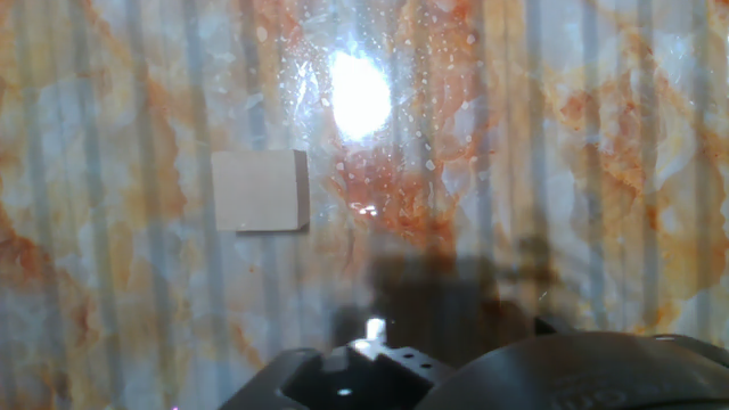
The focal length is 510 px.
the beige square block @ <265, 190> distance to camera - 14 in
